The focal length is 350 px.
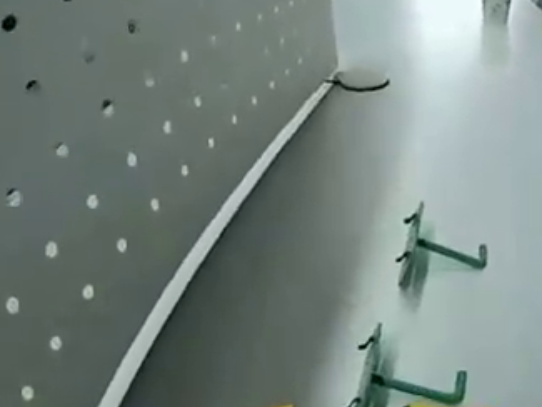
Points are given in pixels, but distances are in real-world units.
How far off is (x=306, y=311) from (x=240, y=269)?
0.148ft

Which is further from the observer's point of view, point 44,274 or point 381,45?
point 381,45

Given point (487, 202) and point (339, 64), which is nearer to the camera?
point (487, 202)

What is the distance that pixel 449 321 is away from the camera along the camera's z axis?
0.132 m

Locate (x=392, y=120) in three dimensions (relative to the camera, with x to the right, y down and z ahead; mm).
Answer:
(95, -68, 266)

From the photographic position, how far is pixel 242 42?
20.0cm

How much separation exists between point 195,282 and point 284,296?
0.168ft

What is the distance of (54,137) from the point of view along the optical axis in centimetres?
10.9

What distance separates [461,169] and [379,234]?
0.262 feet

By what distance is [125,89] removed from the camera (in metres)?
0.135

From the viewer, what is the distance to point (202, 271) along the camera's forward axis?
19.0cm

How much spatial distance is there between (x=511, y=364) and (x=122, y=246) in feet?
0.565

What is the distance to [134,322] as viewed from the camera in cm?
15.3

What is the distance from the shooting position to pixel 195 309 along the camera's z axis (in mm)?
171

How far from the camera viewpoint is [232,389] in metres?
0.134

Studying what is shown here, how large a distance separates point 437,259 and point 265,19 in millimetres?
185

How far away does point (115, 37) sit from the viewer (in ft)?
0.403

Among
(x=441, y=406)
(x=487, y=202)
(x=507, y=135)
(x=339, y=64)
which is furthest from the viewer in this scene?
(x=339, y=64)

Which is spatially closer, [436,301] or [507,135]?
[436,301]

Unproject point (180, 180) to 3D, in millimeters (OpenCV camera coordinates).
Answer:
(-46, -12, 176)

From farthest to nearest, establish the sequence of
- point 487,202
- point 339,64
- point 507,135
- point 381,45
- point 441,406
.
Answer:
point 381,45 > point 339,64 > point 507,135 > point 487,202 > point 441,406

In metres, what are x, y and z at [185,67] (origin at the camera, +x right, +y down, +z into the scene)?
(-0.044, -0.067, 0.164)

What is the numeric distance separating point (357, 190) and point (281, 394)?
12.8cm
